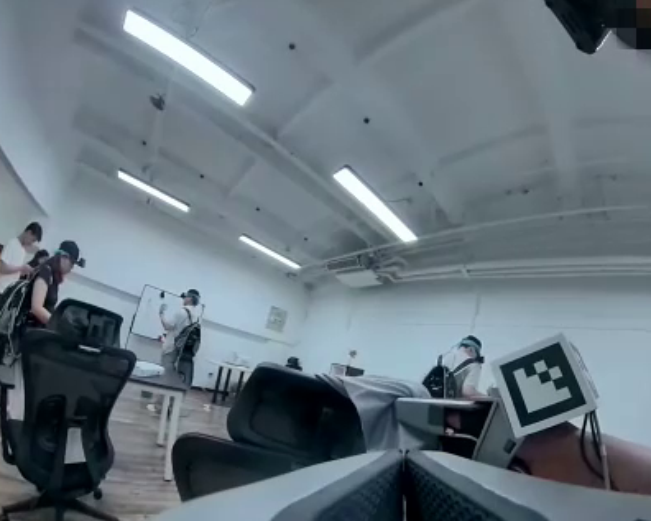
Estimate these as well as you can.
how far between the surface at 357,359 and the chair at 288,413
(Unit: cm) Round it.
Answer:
approximately 421 cm
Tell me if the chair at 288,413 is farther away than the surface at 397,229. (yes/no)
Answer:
no
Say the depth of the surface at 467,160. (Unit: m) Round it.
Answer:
approximately 2.66 m
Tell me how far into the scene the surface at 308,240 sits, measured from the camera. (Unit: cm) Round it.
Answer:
approximately 532 cm
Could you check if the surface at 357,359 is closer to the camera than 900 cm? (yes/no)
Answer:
yes
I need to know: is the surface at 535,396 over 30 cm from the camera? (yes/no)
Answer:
no
